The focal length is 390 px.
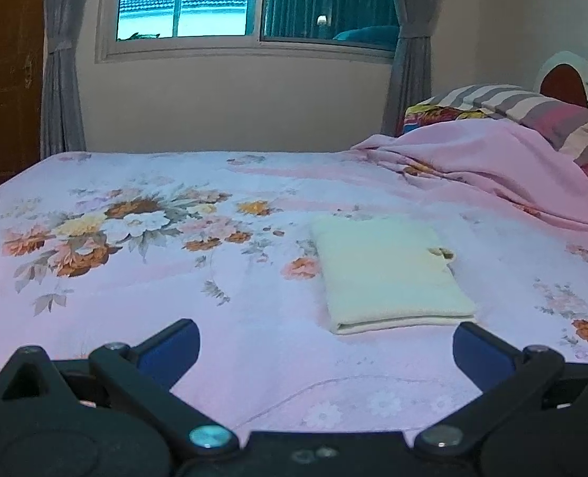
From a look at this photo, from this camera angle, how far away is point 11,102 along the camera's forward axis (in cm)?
170.2

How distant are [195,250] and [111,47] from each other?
174.6 centimetres

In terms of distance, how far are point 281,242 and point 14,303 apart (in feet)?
1.369

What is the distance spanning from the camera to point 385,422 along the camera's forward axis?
0.296 meters

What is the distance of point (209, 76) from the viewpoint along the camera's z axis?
5.968 ft

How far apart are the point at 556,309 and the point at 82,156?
4.427 ft

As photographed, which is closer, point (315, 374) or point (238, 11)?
point (315, 374)

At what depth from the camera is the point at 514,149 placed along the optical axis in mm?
823

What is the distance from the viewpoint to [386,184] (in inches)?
37.41

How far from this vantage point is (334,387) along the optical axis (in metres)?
0.339

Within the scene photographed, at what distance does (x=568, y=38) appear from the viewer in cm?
110.1

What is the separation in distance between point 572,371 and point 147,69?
2090 millimetres

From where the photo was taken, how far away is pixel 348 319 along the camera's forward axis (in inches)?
16.82

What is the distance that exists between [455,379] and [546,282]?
0.305 m

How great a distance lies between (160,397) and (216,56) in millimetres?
1987

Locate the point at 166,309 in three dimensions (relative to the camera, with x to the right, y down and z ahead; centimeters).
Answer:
(-15.3, 8.4, 44.4)

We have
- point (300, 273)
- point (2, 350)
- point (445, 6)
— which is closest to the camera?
point (2, 350)

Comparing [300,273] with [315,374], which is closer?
[315,374]

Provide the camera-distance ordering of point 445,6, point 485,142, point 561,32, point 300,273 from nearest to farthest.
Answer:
1. point 300,273
2. point 485,142
3. point 561,32
4. point 445,6

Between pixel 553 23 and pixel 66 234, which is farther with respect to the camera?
pixel 553 23

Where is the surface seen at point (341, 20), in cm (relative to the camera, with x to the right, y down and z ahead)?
(23.8, -117.4, 186.4)

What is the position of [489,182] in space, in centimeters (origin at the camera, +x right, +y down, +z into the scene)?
(45.8, -13.2, 83.8)

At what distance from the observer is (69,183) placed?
903mm
